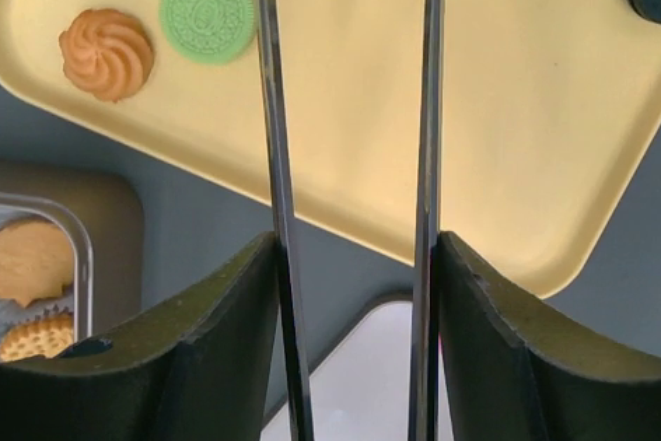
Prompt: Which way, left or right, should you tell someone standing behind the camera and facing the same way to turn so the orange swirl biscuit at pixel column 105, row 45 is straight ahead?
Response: Left

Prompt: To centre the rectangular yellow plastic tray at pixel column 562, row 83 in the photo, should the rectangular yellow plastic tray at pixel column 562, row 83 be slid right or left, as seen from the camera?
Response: Left

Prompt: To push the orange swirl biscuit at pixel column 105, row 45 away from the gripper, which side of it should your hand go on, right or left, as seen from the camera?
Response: Right

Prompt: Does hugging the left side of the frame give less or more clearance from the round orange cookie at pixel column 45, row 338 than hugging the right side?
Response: Less

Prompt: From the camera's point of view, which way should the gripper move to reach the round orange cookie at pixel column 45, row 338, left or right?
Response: Left

